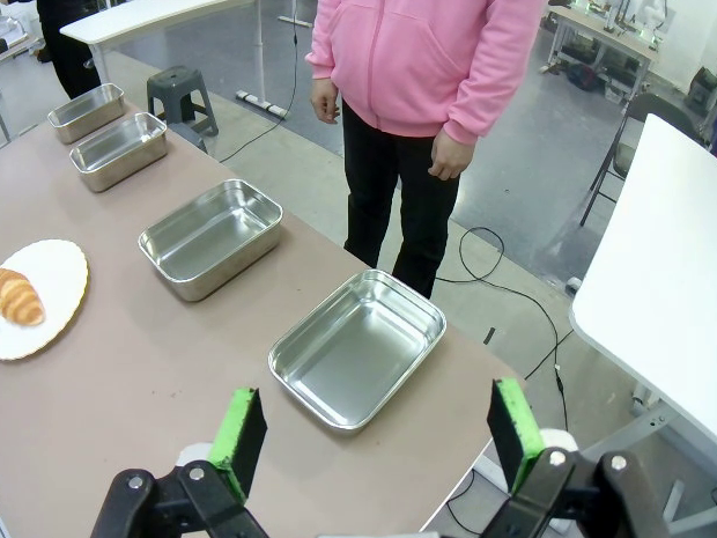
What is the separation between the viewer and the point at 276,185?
6.877 feet

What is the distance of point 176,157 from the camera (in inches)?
28.42

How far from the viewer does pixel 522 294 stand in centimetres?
173.0

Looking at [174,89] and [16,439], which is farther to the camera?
[174,89]

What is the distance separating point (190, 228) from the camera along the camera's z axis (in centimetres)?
58.0

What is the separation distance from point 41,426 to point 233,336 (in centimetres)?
28.4

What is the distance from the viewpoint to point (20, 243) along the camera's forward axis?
1.844ft

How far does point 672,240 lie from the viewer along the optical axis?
2.298ft

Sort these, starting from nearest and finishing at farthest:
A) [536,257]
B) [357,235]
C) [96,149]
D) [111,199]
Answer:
[111,199] < [96,149] < [357,235] < [536,257]

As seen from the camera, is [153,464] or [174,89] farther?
[174,89]

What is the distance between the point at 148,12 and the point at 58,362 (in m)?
1.494

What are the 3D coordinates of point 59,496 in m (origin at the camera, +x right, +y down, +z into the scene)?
(-0.338, 0.255, 0.332)

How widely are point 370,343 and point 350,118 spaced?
30.20 inches

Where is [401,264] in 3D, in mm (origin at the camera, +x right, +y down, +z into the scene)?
(144, -15, 1375)

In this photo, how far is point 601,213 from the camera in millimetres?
2157

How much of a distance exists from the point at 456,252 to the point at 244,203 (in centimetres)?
139.2

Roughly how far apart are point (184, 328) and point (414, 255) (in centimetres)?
91.0

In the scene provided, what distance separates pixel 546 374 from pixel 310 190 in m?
1.407

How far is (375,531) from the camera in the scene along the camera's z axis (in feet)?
1.176

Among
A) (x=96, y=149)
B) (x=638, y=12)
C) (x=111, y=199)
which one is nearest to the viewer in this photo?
(x=111, y=199)

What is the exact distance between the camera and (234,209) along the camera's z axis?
622mm

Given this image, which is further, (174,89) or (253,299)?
(174,89)

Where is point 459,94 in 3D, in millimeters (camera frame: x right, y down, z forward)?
(201, -347, 763)
